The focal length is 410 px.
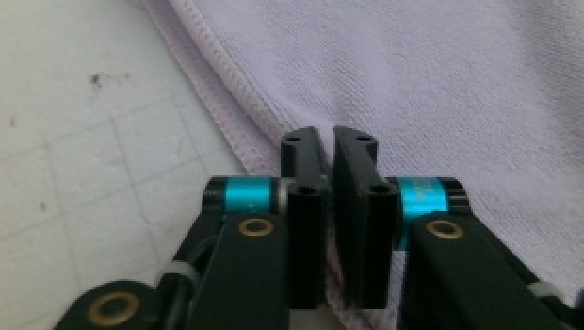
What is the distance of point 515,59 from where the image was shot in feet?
0.439

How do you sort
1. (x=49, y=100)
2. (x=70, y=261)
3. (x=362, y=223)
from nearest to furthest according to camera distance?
(x=362, y=223) < (x=70, y=261) < (x=49, y=100)

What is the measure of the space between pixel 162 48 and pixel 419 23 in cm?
9.0

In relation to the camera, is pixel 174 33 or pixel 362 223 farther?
pixel 174 33

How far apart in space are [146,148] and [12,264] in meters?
0.045

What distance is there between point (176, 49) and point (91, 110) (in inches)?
1.31

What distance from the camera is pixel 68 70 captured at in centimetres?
13.2

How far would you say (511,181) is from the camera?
10.2 centimetres

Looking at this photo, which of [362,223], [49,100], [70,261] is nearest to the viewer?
[362,223]

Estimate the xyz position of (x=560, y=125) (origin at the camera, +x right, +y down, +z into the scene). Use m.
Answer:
(0.076, -0.011, 0.116)

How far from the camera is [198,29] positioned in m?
0.122

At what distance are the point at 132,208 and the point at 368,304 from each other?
0.067 metres

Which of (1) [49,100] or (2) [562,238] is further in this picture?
(1) [49,100]

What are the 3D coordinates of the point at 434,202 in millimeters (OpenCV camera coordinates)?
(28, 7, 80)

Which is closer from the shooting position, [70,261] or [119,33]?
[70,261]

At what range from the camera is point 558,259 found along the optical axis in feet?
0.310

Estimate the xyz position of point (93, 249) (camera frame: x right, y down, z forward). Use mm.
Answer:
(-52, 22, 106)

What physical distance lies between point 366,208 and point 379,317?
0.080ft

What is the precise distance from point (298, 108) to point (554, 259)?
0.071 metres

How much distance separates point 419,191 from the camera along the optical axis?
8.2 centimetres

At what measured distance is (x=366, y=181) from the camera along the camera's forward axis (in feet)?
0.260

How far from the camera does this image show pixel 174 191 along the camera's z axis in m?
0.115

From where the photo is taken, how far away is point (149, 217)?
111mm
